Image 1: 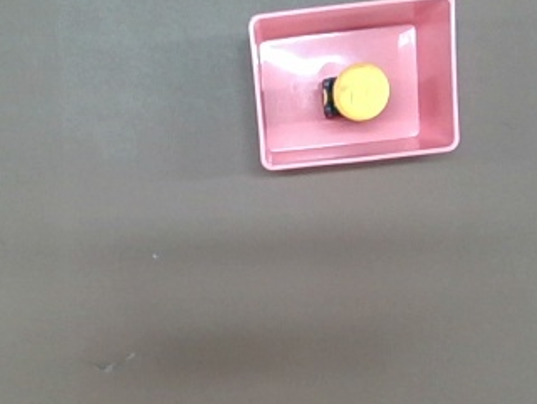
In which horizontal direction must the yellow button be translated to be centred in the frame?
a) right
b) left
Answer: b)
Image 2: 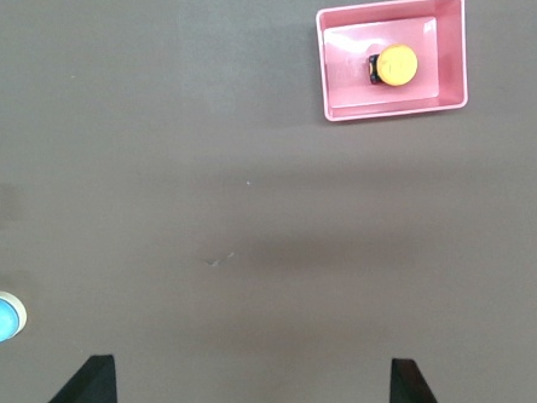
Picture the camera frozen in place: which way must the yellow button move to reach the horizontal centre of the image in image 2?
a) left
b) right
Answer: a)
